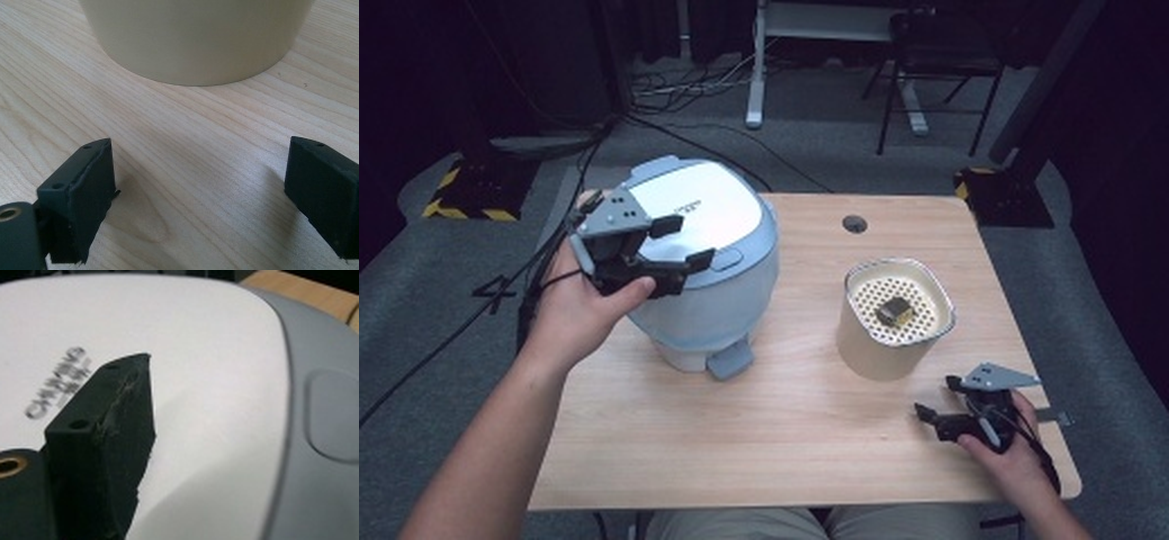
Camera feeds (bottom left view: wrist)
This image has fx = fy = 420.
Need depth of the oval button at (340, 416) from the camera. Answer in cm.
about 12.9 centimeters

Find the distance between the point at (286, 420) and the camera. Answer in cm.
about 13.0 centimeters

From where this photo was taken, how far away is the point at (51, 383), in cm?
about 15.8 centimeters

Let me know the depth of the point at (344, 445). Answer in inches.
about 4.8 inches

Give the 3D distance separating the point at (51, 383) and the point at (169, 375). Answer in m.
about 0.042 meters

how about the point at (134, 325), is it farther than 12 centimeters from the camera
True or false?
true

